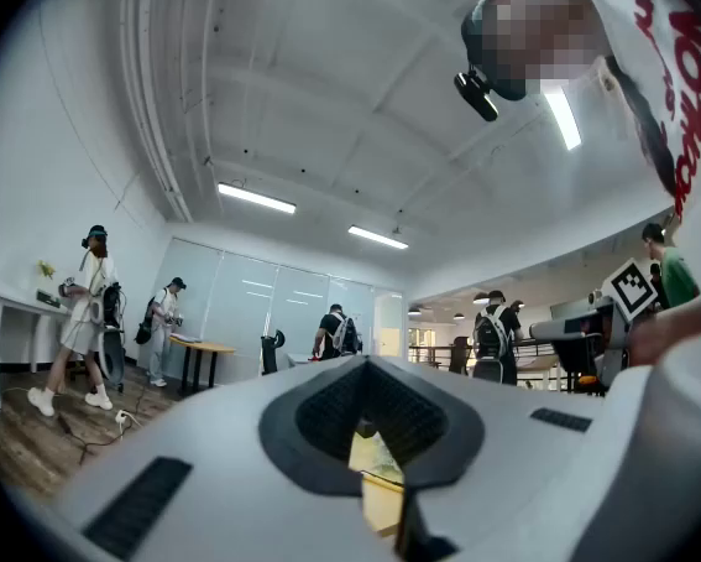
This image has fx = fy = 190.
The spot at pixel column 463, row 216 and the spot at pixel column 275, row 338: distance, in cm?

407.0 cm

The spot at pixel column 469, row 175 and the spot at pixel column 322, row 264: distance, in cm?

324.9 cm

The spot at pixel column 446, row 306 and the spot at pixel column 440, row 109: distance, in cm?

455.8 cm

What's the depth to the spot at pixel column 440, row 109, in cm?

165.3 cm

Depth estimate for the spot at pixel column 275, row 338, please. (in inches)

63.6 in

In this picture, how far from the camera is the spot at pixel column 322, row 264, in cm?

382.6 cm

